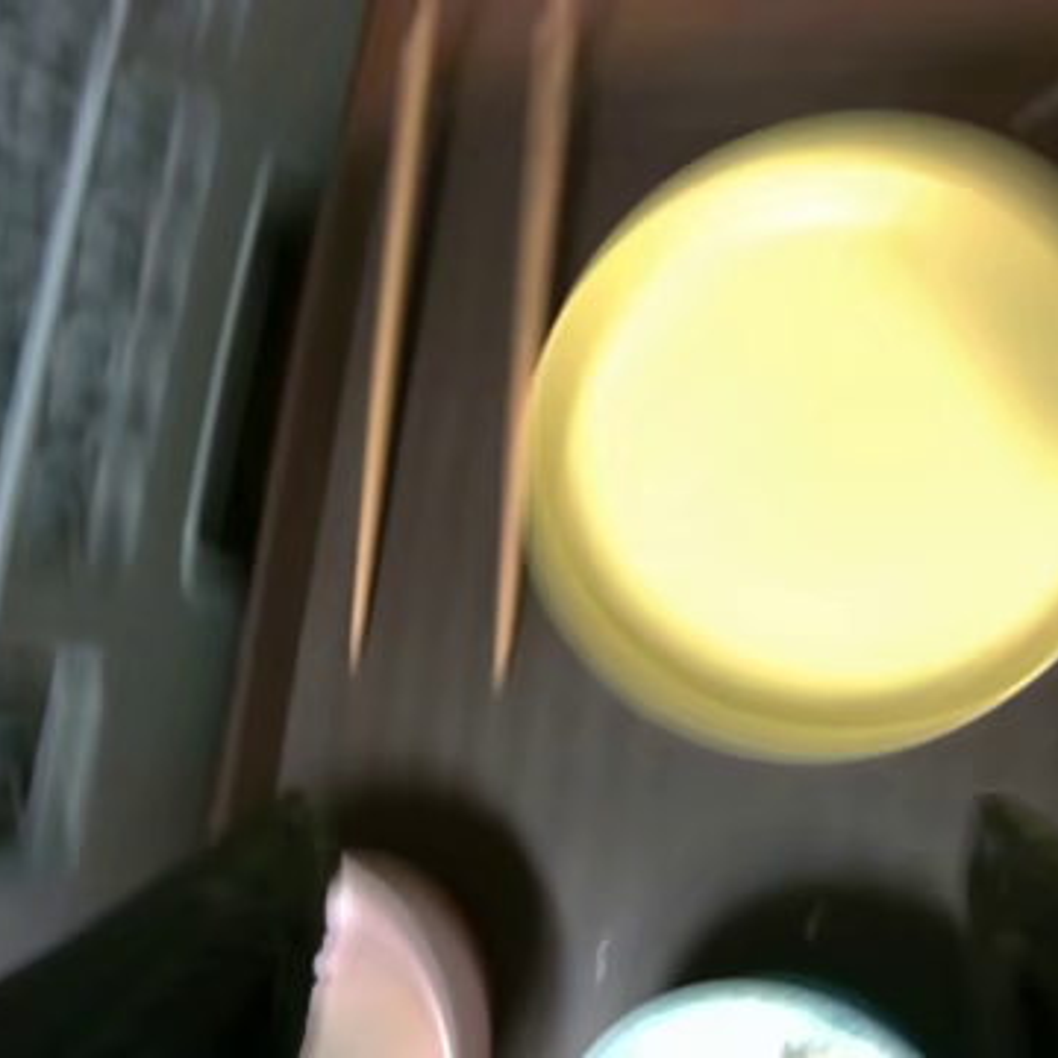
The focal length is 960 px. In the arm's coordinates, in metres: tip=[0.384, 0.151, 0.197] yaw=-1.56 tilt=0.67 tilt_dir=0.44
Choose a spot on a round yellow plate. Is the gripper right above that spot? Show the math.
Round yellow plate: pixel (856, 421)
Spot straight below the gripper: (853, 754)
Error right in the picture ≈ 0.005 m
Error up in the picture ≈ 0.100 m
Picture right, in the arm's axes = (cos(yaw), sin(yaw)) = (cos(-1.56), sin(-1.56)) = (0.011, -1.000)
Picture up, in the arm's axes = (-sin(yaw), cos(yaw)) = (1.000, 0.011)
Move = error right · picture right + error up · picture up = 0.005 · (0.011, -1.000) + 0.100 · (1.000, 0.011) = (0.100, -0.004) m
Target = tip + move = (0.384, 0.151) + (0.100, -0.004) = (0.484, 0.147) m
Distance to move = √(0.100² + (-0.004)²) = 0.100 m
Lined up (within 0.02 m)? 0.100 ≥ 0.02, so no
